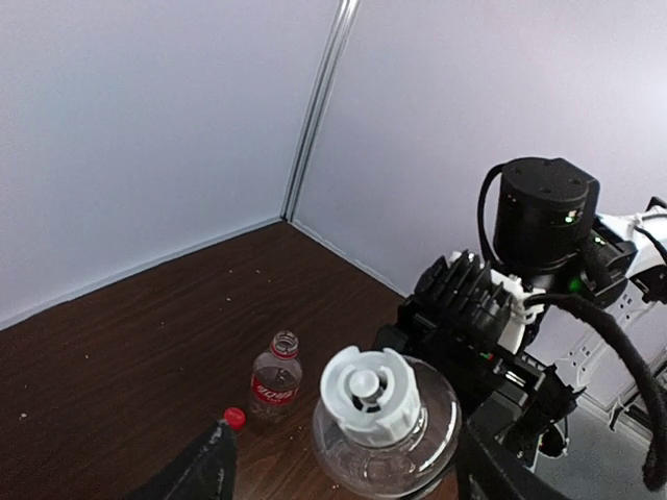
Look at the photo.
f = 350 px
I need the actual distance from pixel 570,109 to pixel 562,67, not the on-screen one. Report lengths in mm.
86 mm
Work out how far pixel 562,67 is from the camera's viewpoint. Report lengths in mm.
510 mm
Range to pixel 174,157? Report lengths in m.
0.58 m
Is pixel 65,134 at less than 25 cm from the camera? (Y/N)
N
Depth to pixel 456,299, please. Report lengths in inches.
5 in
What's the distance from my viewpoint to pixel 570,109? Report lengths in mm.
530 mm
